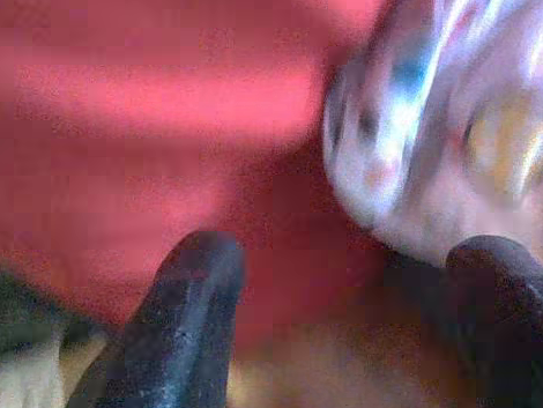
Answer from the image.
[request] If I'm looking through this camera, how far away is point <205, 290>? In centimeters, please.
[reply] About 7.4 cm
[request] What is the depth value of point <486, 45>? In centimeters, please.
[reply] About 29.6 cm
[request] Which is the more faraway one, point <173, 354> or point <362, 158>?
[reply] Point <362, 158>
[request] Along the viewing direction, how far away is point <523, 5>? In centimeters, please.
[reply] About 29.2 cm
[request] distance point <523, 5> and point <205, 290>
In centimeters, please.
[reply] About 31.3 cm
[request] depth check: point <500, 303> vs point <537, 191>, which is farther
[reply] Point <537, 191>
